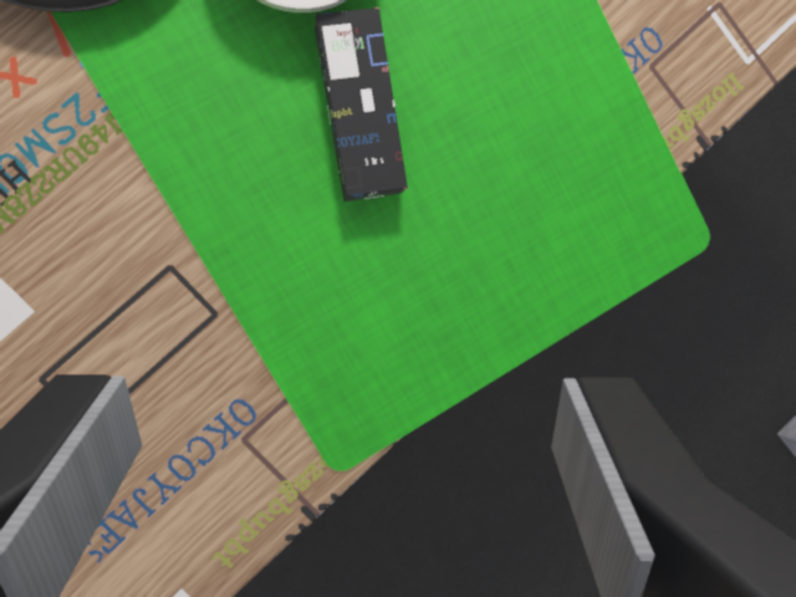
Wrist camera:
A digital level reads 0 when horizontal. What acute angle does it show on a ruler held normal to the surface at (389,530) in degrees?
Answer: ~90 degrees
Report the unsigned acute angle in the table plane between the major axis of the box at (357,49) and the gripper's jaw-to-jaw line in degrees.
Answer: ~80 degrees
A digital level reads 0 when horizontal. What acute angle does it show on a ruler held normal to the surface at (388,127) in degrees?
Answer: ~90 degrees
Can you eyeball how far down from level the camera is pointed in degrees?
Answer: ~80 degrees
